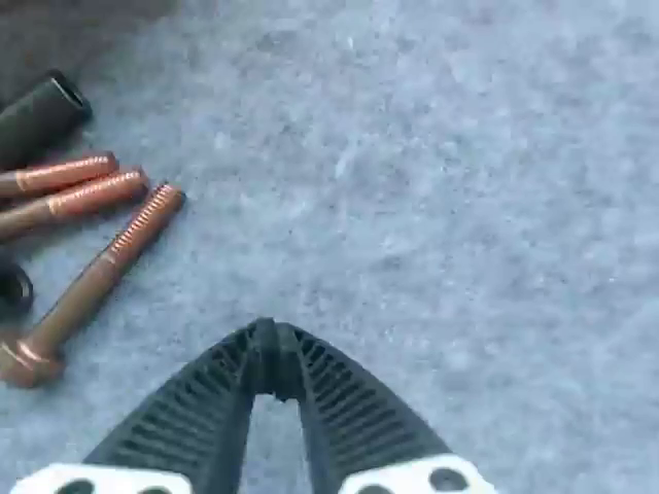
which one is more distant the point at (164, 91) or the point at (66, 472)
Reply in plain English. Between the point at (164, 91) and the point at (66, 472), the greater distance from the camera belongs to the point at (164, 91).
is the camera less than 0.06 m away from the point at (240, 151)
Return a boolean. false
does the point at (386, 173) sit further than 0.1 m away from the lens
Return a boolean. true
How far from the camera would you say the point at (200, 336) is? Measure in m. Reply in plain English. Looking through the camera, the point at (200, 336) is about 0.145 m away.
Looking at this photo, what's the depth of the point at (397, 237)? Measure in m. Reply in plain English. The point at (397, 237) appears at a camera distance of 0.140 m.
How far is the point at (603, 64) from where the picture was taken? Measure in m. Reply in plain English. Relative to the camera, the point at (603, 64) sits at a depth of 0.139 m.
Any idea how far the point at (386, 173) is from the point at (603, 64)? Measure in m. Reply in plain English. Going straight from the point at (386, 173) to the point at (603, 64) covers 0.072 m.
